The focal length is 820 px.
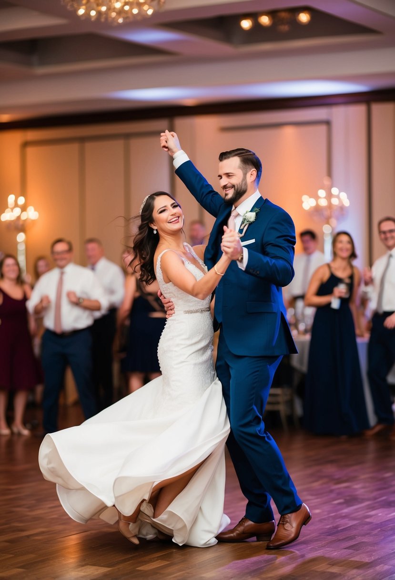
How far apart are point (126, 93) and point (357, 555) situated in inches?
269

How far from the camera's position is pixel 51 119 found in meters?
10.5

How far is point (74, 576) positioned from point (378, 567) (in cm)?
113

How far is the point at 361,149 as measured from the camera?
9352 millimetres

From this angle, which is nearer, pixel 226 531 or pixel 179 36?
pixel 226 531

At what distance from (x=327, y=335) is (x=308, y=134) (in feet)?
11.8

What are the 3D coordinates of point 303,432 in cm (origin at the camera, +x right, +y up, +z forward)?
(91, -123, 705)

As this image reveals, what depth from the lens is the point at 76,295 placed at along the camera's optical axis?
6.77 metres

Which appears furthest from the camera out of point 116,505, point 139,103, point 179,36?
point 139,103

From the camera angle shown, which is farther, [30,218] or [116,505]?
[30,218]

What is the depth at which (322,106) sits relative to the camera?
9.46 m

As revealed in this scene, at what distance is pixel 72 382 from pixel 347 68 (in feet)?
16.2

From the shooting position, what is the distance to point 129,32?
7.38m

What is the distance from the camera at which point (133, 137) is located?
404 inches

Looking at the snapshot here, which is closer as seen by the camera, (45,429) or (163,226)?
(163,226)

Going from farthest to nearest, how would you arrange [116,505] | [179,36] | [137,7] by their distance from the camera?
[179,36] > [137,7] > [116,505]

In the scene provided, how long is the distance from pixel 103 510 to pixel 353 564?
3.43ft

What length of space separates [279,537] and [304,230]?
6.50 m

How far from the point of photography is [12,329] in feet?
23.8

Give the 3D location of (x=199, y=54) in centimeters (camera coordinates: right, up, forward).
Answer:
(2, 236, 818)

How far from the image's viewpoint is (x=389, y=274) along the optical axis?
659 cm

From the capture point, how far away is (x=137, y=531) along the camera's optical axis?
3434mm

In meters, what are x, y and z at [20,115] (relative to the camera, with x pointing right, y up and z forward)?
(-2.24, 2.20, 10.28)
